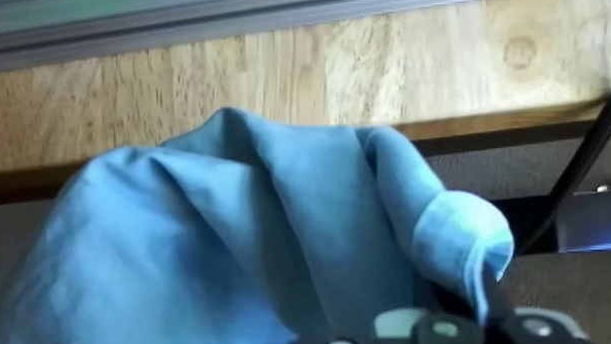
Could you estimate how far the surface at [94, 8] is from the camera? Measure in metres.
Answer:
About 0.338 m.
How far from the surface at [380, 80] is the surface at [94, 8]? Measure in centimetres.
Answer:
About 13.3 cm.
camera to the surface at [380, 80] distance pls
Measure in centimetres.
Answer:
About 34.1 cm.
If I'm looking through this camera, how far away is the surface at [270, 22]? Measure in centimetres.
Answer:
About 34.8 cm.
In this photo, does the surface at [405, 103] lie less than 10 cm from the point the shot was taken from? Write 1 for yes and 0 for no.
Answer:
0
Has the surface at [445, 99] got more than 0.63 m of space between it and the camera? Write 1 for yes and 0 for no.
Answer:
0
